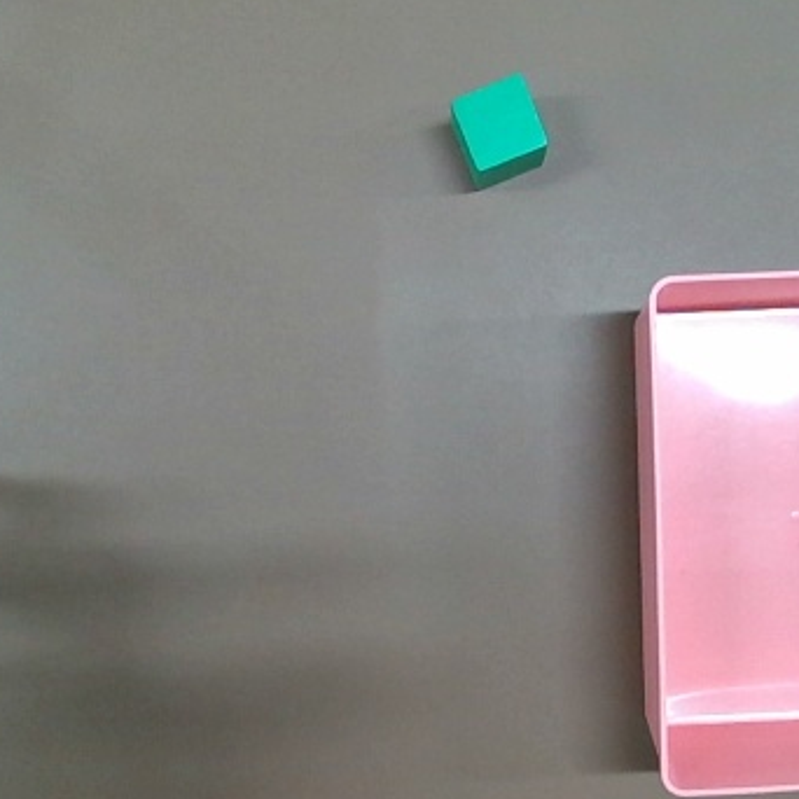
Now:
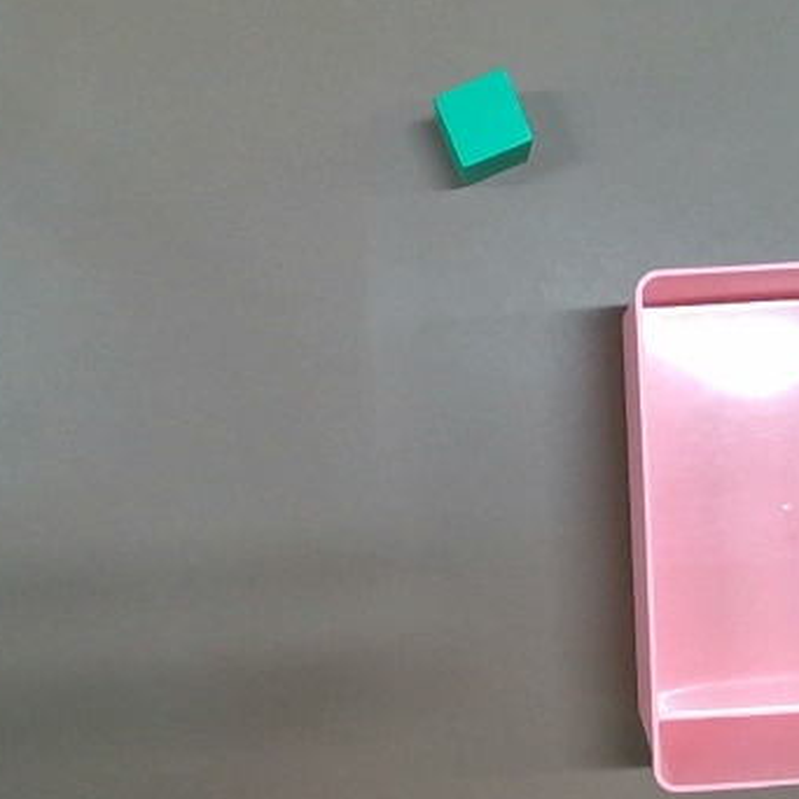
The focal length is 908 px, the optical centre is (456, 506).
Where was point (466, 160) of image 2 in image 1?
[481, 164]
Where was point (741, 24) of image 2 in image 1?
[756, 33]
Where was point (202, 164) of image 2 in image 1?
[217, 164]
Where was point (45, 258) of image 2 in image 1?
[59, 255]
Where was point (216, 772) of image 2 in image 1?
[222, 771]
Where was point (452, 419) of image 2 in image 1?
[463, 421]
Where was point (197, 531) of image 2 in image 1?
[207, 530]
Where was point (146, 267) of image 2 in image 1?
[160, 266]
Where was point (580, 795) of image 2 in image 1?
out of view
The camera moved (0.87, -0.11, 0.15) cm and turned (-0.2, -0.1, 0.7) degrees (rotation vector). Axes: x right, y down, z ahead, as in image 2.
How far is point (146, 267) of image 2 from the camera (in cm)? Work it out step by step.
Match in image 1: (160, 266)
Lens distortion: small
Without the rotation = (160, 266) rotated by (0.2, 0.1, -0.7) degrees = (159, 266)
Disparity in x = 159 - 146 = 13 px
Pixels from centre = 159 - 456 = -297 px
Depth = (focal length × move right - pixels from centre × move ahead) / disparity = (908 × 0.87 - (-297) × 0.15) / 13 = (789.96 - (-44.55)) / 13 = 834.51 / 13 = 64.2 cm
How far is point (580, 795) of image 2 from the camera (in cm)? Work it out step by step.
Match in image 1: out of view, so can't triangulate
Estimated depth ≈ 67.1 cm
